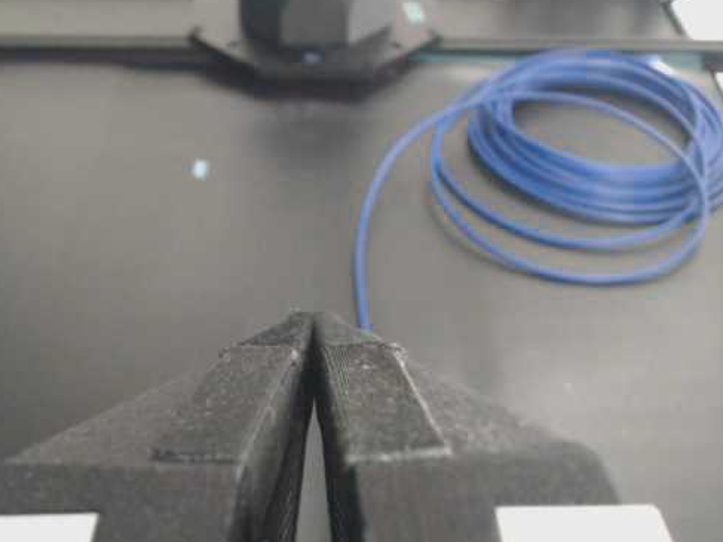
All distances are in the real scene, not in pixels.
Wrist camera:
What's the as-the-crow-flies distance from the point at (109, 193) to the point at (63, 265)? roughly 68 mm
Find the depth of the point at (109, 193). roughly 535 mm
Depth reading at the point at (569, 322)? roughly 461 mm
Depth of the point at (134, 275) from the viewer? roughly 477 mm
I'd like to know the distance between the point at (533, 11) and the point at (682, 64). roughly 120 mm
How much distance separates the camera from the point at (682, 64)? roughly 660 mm
